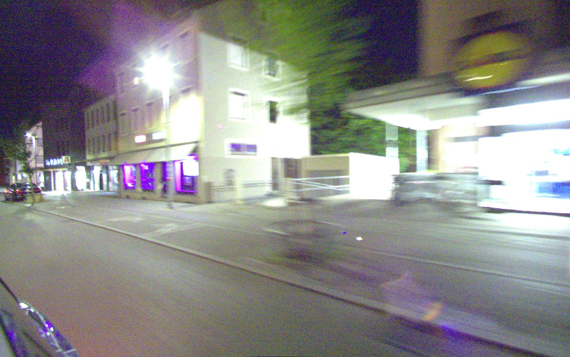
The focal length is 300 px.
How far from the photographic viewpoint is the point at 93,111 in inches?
1343

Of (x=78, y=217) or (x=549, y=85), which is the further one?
(x=78, y=217)

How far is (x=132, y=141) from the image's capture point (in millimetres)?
20202

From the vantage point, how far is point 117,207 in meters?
15.6

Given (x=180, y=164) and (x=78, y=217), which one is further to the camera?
(x=180, y=164)

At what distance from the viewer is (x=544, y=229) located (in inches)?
249

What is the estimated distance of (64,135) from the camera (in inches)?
1465

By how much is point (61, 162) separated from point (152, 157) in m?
29.6

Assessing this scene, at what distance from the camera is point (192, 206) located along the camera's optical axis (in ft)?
46.9

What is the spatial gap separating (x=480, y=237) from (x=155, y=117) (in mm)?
17234

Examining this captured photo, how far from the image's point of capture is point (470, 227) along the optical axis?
6832 millimetres

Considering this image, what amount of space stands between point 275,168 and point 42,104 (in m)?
40.0

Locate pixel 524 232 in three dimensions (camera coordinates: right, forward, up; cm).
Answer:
(499, 607, -109)

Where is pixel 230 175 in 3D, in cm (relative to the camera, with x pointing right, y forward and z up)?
(-266, 1569, 9)

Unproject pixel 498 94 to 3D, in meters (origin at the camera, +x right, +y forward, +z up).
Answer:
(5.84, 7.94, 2.16)

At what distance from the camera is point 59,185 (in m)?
39.6

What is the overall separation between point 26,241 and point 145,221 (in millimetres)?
3261

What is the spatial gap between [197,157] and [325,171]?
23.3 ft

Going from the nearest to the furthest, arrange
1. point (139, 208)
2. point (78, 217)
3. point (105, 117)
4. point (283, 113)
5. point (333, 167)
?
point (283, 113), point (78, 217), point (139, 208), point (333, 167), point (105, 117)

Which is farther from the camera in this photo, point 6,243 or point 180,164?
point 180,164

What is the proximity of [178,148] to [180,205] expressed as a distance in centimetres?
289

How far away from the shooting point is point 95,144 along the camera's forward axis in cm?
3399

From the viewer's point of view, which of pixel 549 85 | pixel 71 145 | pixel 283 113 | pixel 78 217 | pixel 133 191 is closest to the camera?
pixel 283 113
